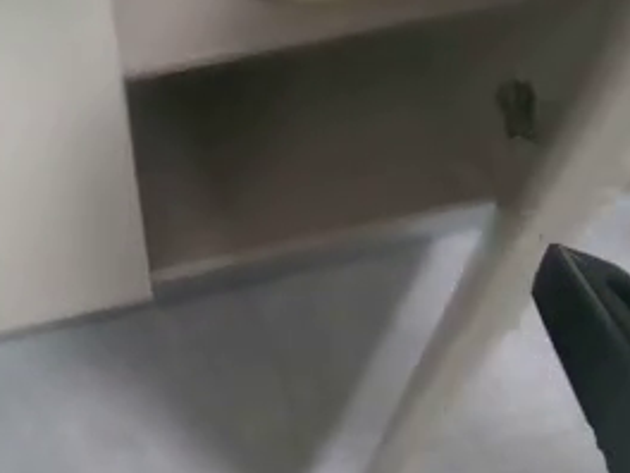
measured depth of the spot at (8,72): 490 mm
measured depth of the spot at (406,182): 890 mm
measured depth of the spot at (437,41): 950 mm
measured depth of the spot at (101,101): 541 mm
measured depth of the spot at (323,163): 891 mm
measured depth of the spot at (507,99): 819 mm
